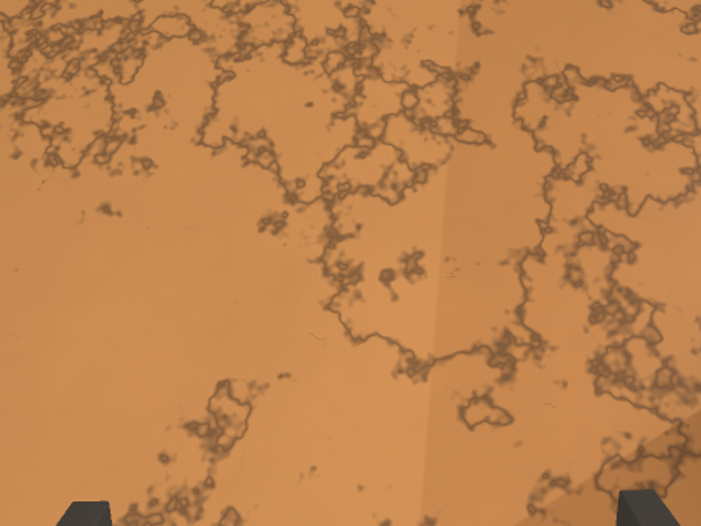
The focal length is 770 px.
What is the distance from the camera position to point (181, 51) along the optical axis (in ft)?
1.081

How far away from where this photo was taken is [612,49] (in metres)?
0.305

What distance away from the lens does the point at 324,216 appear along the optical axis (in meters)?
0.294

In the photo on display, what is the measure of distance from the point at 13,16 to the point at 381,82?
167 millimetres

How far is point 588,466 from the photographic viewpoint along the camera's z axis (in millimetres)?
250

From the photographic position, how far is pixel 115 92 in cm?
32.6

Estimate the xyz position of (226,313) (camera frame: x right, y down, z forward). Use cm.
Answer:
(-4.5, 1.9, 28.5)

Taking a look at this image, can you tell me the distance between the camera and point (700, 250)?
27.1cm

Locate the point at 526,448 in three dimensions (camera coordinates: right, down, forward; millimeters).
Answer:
(59, 62, 254)

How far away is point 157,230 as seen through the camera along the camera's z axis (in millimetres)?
301

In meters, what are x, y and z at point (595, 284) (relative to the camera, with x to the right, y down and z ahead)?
(0.088, 0.008, 0.271)

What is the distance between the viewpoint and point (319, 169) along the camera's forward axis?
0.302 m

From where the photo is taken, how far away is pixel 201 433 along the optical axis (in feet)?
0.886
